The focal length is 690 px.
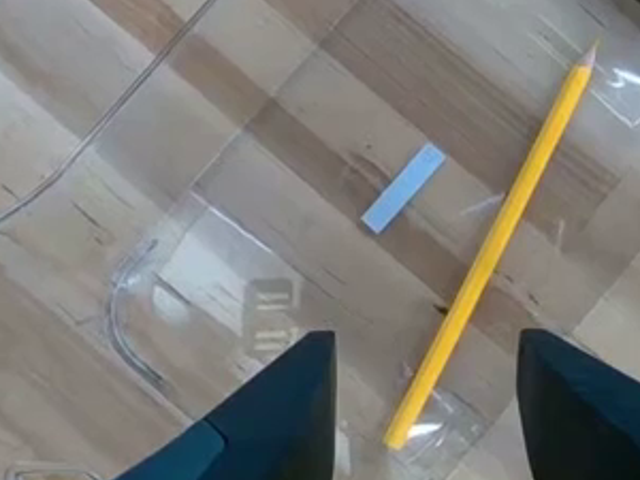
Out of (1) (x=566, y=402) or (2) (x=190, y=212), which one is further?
(2) (x=190, y=212)

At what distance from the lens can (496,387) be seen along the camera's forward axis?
0.270m

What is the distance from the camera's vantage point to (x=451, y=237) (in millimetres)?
271

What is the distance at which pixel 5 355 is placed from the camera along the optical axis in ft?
0.913

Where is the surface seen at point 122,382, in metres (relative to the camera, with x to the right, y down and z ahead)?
(-0.076, 0.056, 0.276)

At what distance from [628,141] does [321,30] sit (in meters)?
0.130

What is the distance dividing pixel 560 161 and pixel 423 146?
0.055m

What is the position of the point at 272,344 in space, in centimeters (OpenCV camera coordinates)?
(-1.8, 4.1, 27.4)

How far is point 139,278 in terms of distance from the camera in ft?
0.909

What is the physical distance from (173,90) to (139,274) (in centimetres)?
7.3

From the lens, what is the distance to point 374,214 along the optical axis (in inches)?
10.69

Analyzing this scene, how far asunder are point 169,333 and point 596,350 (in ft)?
0.552

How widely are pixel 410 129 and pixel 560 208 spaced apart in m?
0.067

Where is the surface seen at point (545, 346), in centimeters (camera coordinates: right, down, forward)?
(3.2, 1.5, 9.6)

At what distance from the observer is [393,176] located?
0.896 feet

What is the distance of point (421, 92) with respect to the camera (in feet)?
0.896

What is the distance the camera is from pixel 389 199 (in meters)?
0.272

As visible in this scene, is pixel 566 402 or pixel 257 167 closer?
pixel 566 402

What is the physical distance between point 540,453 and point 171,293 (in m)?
0.203

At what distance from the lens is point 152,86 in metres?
0.278

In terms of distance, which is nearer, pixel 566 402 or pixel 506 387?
pixel 566 402
